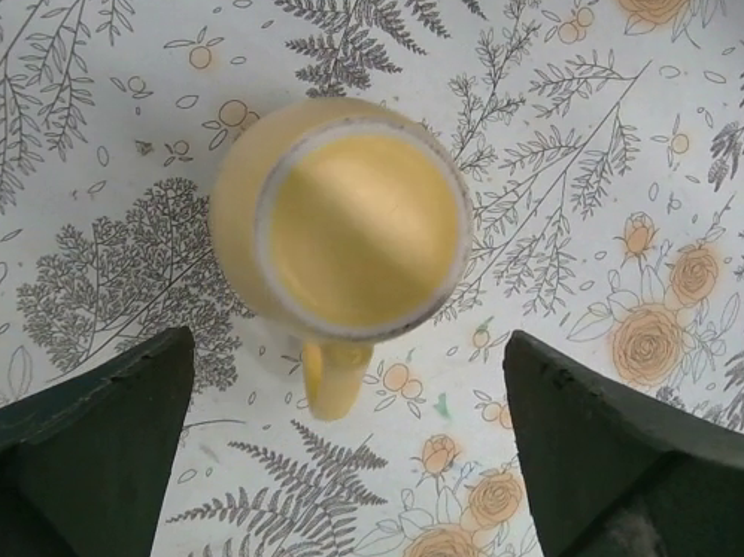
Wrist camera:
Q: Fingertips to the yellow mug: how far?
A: 1.2 inches
